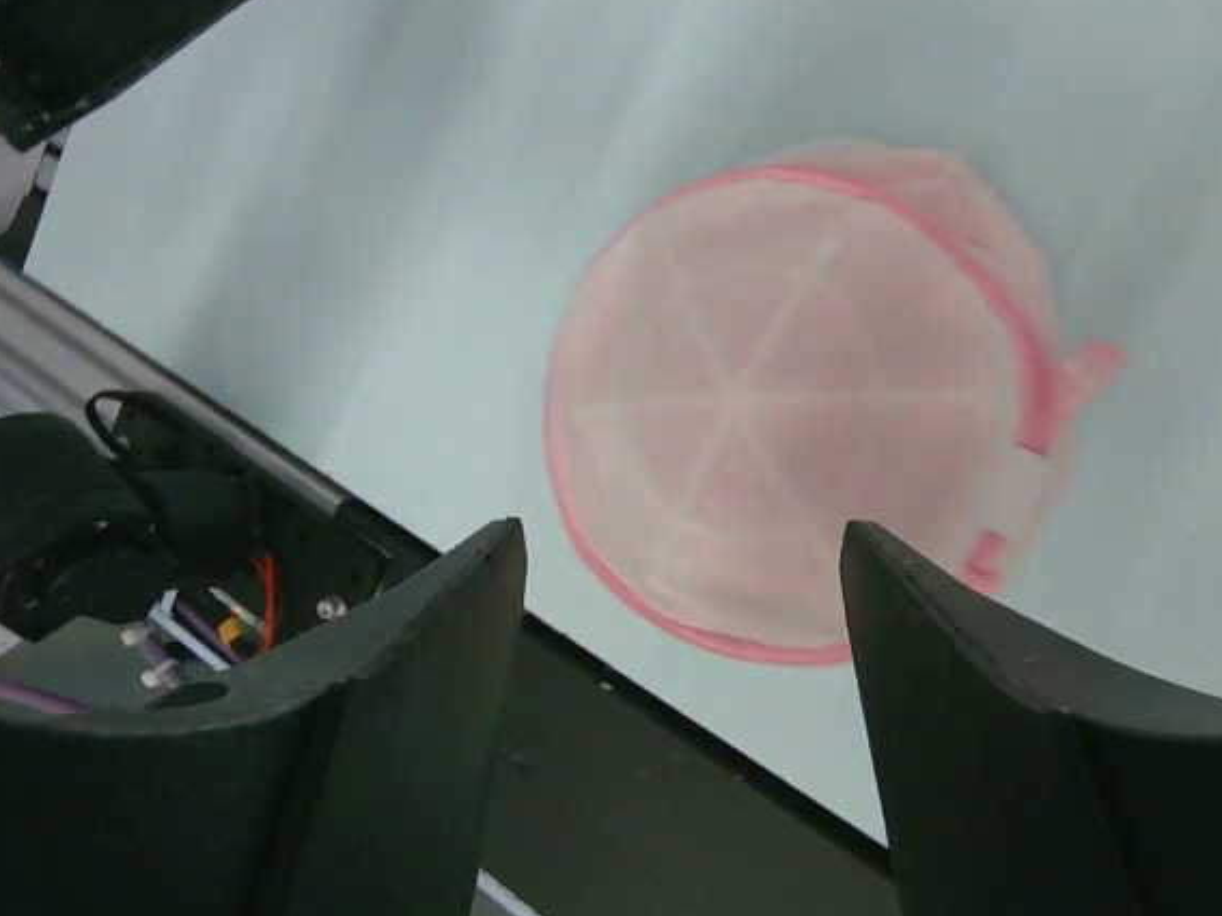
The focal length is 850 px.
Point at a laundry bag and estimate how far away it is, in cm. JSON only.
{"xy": [815, 345], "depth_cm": 25.9}
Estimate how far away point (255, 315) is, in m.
0.467
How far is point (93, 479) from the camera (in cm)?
36.0
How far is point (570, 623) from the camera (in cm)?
40.7
